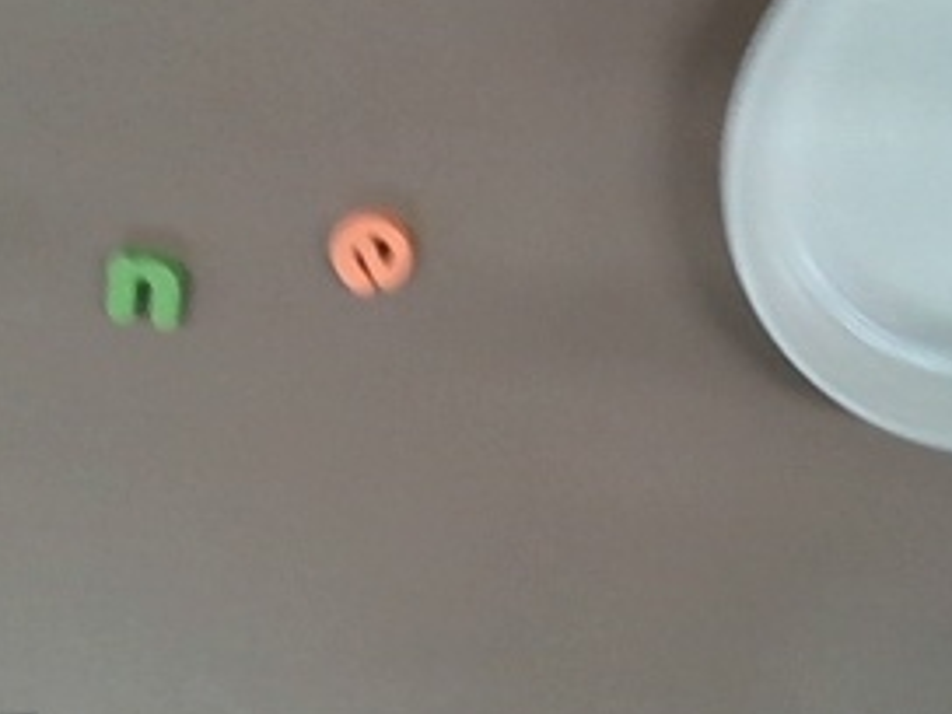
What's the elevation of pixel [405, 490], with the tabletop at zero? 0.0 cm
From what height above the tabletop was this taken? 40.9 cm
